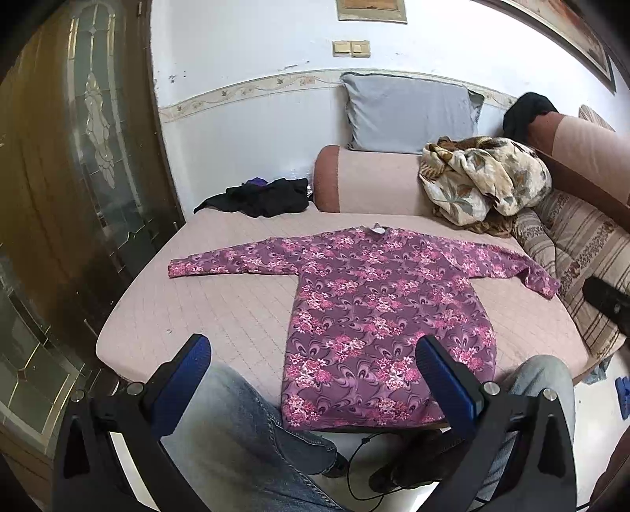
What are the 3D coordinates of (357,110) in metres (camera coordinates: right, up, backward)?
(0.176, 0.616, -0.827)

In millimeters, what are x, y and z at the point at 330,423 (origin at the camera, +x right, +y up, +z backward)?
(26, -261, -328)

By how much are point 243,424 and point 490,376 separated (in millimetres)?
392

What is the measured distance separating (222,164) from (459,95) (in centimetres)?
120.7

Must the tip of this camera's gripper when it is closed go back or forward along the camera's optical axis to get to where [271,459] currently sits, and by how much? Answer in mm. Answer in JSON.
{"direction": "forward", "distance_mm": 84}

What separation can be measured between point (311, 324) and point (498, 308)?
0.425 m

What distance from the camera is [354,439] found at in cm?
55.9

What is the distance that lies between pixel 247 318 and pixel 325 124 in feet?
2.992

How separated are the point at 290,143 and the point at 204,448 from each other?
1.150m

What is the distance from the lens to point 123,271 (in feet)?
2.711

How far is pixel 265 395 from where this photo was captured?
1.145 feet

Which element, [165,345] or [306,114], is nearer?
[165,345]

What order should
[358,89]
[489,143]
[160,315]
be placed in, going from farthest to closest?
[358,89]
[489,143]
[160,315]

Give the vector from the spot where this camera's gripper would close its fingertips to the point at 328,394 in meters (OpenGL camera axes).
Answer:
(0.022, -0.171, -0.206)

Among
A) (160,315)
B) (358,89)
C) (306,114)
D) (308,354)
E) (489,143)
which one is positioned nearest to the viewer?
(308,354)

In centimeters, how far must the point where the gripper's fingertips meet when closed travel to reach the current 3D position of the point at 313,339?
29.8

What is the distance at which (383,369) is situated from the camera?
0.353 m

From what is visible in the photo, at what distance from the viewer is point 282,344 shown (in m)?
0.415

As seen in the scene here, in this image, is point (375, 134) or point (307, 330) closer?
point (307, 330)

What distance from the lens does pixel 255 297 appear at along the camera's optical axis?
517 millimetres

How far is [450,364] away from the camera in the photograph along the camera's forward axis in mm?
79

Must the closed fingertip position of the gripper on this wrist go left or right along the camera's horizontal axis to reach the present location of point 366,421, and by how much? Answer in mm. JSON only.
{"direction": "right", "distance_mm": 84}

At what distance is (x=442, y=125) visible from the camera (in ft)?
2.579

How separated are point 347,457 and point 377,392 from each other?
0.398 metres

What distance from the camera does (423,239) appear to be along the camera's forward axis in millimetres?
644

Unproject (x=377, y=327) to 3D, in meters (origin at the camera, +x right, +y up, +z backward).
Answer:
(0.116, -0.120, -0.423)

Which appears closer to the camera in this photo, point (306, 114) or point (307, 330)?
point (307, 330)
